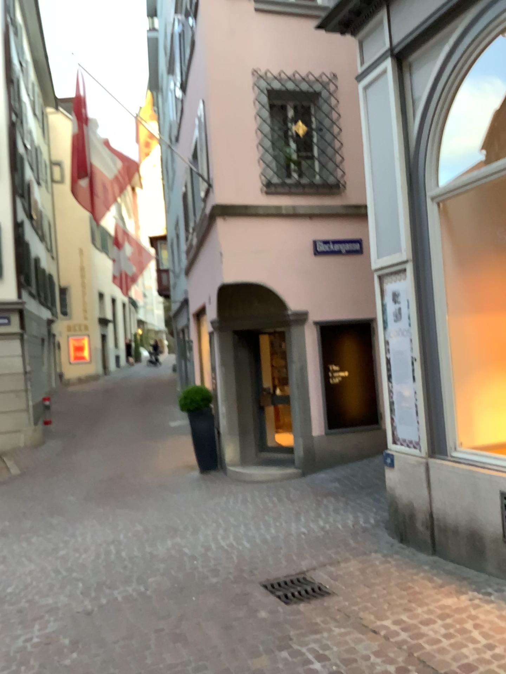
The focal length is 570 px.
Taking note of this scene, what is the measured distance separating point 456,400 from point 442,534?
1040mm

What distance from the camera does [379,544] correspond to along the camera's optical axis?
486 cm

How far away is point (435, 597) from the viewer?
371cm

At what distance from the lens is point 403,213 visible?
15.8 ft

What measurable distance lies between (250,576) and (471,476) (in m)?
1.84

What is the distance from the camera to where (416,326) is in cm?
462

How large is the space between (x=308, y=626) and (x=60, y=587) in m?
2.22

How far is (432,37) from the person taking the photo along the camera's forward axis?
14.3 feet

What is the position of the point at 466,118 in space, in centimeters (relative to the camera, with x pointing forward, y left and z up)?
(447, -170, 167)

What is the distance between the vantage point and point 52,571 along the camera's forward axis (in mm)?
4941

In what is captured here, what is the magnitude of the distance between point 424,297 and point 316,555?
2329 millimetres

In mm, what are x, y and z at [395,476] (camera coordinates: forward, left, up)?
(4754, -1207, -1237)

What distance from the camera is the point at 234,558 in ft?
15.8

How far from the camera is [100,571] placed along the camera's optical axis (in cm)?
481

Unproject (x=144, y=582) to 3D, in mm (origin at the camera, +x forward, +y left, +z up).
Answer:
(4469, 845, -1996)

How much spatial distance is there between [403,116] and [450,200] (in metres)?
0.89

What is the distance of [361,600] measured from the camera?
3.80 meters
